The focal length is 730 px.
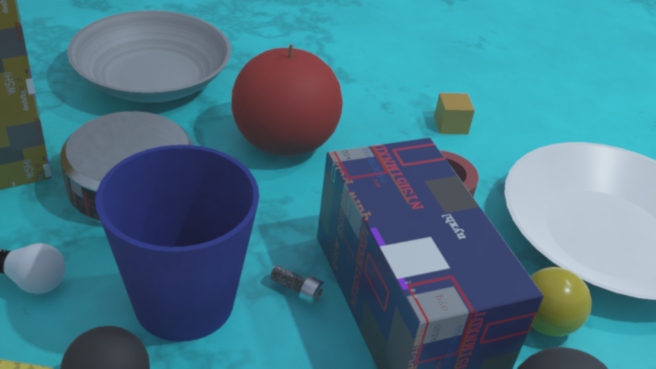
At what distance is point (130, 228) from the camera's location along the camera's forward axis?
1.328 ft

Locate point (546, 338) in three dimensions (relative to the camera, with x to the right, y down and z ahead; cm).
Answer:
(12.9, 9.1, 43.2)

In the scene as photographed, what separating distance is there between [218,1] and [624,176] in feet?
1.333

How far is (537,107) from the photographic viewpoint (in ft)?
2.039

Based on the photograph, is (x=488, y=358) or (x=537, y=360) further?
(x=488, y=358)

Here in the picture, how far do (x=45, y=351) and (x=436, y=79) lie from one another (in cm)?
39.3

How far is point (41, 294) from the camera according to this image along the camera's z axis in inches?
16.61

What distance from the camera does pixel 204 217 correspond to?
16.72 inches

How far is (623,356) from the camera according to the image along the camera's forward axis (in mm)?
427

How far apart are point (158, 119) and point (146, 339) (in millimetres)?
162

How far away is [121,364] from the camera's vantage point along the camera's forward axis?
0.347 metres

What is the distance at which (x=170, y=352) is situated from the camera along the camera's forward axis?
15.75 inches

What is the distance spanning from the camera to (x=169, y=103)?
57.6 centimetres

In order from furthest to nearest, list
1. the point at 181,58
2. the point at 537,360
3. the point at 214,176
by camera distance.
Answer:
the point at 181,58
the point at 214,176
the point at 537,360

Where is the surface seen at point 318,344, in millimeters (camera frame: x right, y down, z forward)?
(-5, 90, 413)

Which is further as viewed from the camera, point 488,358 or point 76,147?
point 76,147

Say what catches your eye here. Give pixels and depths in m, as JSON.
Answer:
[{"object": "cube", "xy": [454, 113], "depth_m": 0.567}, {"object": "ball", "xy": [561, 302], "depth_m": 0.408}, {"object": "bolt", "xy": [299, 284], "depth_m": 0.432}, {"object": "cup", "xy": [179, 215], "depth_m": 0.424}]
